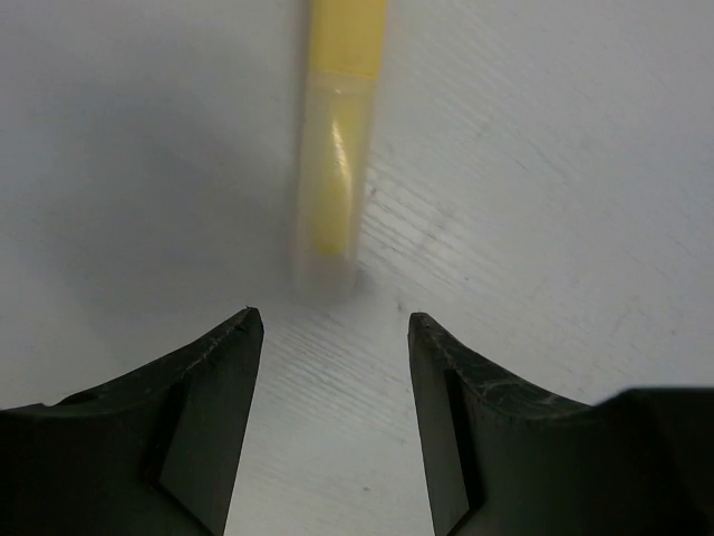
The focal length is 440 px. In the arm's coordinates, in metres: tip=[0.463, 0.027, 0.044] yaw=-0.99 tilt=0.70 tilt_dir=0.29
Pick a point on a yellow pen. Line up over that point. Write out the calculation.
Yellow pen: at (348, 27)
Spot straight below the gripper: (320, 300)
Gap right in the picture ~ 0.008 m
Gap up in the picture ~ 0.095 m
Picture right, in the arm's axes = (cos(yaw), sin(yaw)) = (cos(-0.99), sin(-0.99)) = (0.549, -0.836)
Picture up, in the arm's axes = (-sin(yaw), cos(yaw)) = (0.836, 0.549)
Move = gap right * picture right + gap up * picture up = 0.008 * (0.549, -0.836) + 0.095 * (0.836, 0.549) = (0.084, 0.045) m
New position = tip + move = (0.463, 0.027) + (0.084, 0.045) = (0.547, 0.072) m
Distance to move = sqrt(0.084**2 + 0.045**2) = 0.095 m
Lined up before moving (within 0.02 m)? 0.095 >= 0.02, so no
